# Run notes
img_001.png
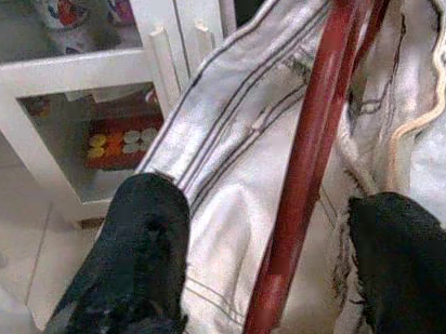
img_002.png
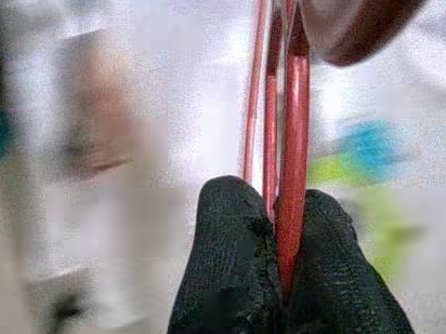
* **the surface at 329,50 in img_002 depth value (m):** 0.06
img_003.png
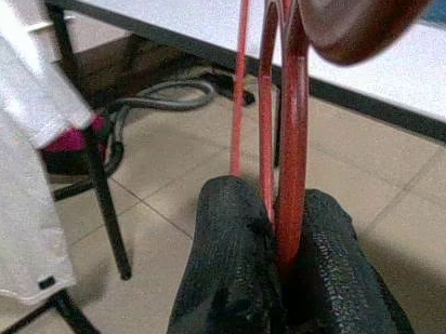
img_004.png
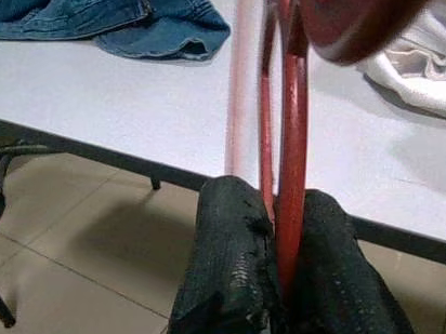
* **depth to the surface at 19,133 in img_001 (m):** 0.83
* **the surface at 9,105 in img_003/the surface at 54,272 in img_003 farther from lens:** surface at 54,272 in img_003
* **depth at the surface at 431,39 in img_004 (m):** 0.34
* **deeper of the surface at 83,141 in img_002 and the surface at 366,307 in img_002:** surface at 83,141 in img_002
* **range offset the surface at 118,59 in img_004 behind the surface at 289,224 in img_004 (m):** 0.41
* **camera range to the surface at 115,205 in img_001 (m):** 0.08
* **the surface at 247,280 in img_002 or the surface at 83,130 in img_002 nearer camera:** surface at 247,280 in img_002
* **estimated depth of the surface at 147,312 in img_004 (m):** 1.03
